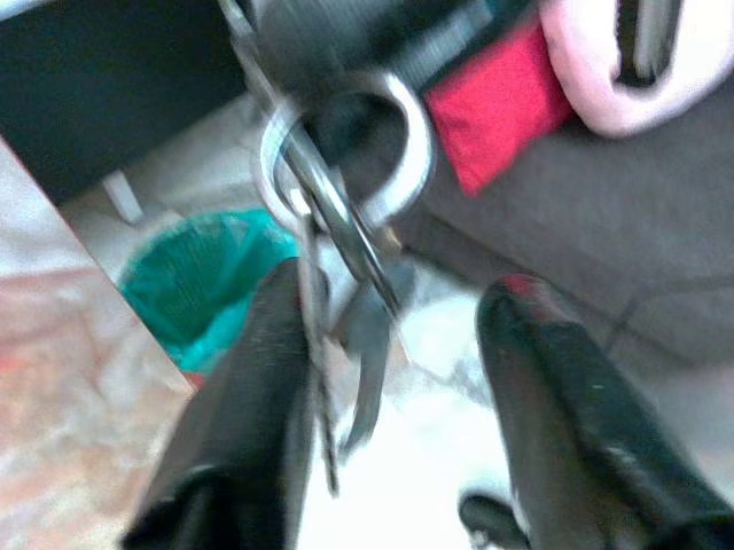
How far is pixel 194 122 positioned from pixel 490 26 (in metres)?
0.964

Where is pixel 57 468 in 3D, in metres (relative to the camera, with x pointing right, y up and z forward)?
(-0.182, -0.111, 0.268)

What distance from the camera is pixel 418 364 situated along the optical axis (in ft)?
2.932

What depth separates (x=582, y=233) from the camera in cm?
65.9

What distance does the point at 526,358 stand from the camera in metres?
0.073

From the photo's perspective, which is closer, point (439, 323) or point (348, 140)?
point (348, 140)

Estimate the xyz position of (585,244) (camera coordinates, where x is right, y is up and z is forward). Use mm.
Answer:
(316, 49, 663)

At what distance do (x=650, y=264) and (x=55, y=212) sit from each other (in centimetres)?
67.1

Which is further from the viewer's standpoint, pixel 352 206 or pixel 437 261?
pixel 437 261

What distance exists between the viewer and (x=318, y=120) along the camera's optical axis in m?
0.072

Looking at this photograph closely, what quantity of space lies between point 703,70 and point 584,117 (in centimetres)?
15.0

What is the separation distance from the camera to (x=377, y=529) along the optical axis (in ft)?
2.382

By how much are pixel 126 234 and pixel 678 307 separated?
1.057 meters

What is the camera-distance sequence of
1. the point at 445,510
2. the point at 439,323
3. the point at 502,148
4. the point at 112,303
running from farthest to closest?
the point at 439,323, the point at 445,510, the point at 502,148, the point at 112,303

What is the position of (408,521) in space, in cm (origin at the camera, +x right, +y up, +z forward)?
(6.6, -39.1, 73.3)

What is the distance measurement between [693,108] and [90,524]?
82.1 centimetres

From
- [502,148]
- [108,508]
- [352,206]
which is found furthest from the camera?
[502,148]

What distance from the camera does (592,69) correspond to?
0.548 m

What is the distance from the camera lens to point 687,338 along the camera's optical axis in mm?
644

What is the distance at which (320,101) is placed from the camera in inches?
2.80

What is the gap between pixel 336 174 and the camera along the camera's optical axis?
0.074 meters

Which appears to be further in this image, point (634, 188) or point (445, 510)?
point (445, 510)
